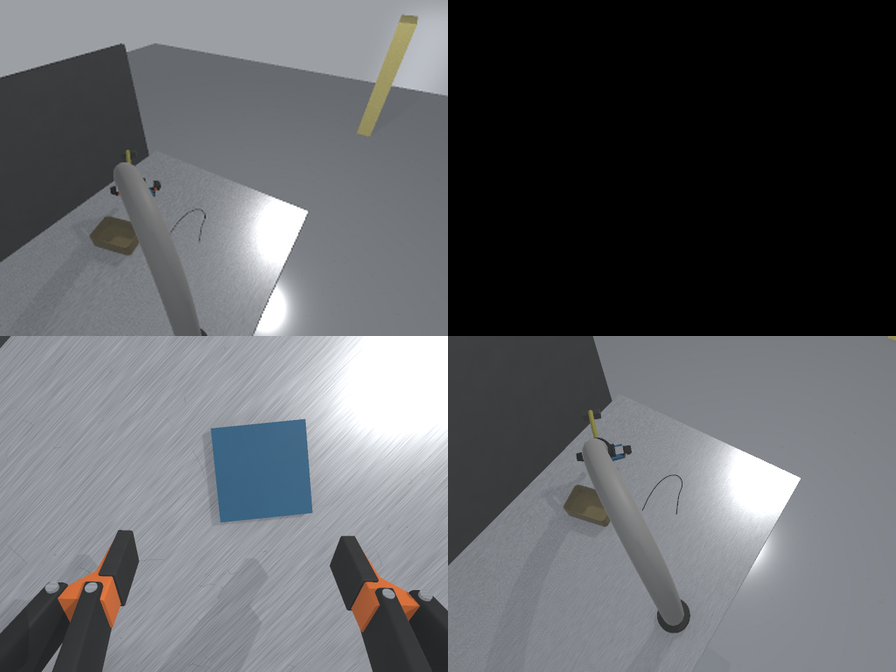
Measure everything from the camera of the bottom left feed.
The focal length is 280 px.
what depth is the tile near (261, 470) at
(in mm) 184 mm
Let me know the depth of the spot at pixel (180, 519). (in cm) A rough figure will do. 19 cm
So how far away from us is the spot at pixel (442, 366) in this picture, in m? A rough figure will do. 0.19 m
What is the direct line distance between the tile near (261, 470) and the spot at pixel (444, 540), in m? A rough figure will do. 0.14 m
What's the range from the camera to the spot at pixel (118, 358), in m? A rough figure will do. 0.18 m
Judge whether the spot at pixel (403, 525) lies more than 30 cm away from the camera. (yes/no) No
